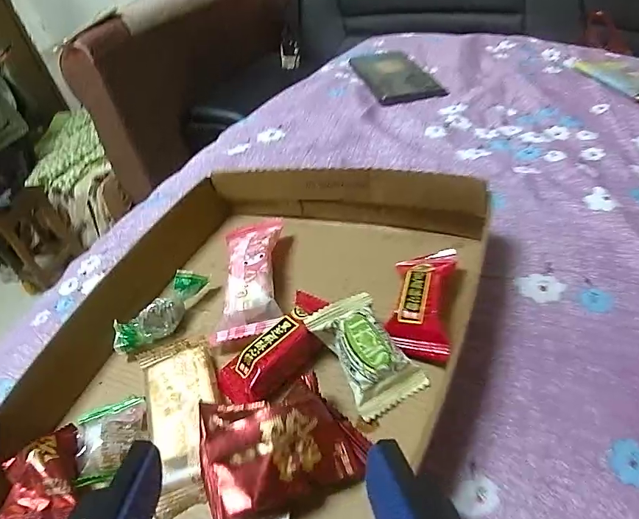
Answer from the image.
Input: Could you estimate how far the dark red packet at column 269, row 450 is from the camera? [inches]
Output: around 6.3 in
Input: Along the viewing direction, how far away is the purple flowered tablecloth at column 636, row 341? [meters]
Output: around 0.186 m
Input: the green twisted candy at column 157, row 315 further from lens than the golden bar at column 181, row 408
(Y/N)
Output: Y
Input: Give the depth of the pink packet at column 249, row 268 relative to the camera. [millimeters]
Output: around 257 mm
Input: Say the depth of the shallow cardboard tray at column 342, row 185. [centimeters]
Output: around 28.9 cm
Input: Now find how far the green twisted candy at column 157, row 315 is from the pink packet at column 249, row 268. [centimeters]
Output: around 6.0 cm
